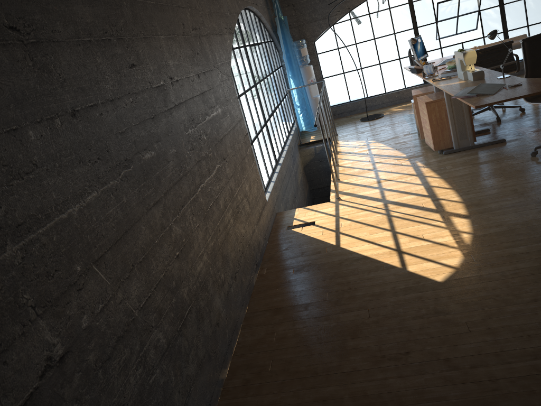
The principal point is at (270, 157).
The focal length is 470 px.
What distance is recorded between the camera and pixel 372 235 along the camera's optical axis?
3.43 metres

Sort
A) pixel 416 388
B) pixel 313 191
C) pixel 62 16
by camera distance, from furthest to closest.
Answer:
pixel 313 191 > pixel 416 388 > pixel 62 16

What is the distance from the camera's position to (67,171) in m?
1.47

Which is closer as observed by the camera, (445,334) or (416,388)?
(416,388)

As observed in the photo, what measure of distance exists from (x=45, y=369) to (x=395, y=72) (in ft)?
66.6

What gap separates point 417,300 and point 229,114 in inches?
73.2

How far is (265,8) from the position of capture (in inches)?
272

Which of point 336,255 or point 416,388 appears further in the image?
point 336,255

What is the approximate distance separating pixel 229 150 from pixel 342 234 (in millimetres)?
1094

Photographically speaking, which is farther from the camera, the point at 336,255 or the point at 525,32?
the point at 525,32

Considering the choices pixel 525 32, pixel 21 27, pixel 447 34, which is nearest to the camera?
pixel 21 27

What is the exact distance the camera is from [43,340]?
1.22 meters

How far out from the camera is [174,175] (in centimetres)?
228

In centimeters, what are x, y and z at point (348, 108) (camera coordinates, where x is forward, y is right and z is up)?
(815, 137, 86)

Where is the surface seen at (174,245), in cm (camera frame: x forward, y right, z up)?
(210, -43, -40)

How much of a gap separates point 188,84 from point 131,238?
4.13ft

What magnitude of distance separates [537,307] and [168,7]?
2.51m

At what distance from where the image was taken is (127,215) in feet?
5.78

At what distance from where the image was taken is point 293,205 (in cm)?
545

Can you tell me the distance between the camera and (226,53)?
3.91 m

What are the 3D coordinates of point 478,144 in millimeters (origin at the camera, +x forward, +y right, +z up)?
(4685, 2094, 131)

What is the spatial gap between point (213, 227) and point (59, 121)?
4.31 ft

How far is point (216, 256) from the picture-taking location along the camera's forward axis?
260 centimetres
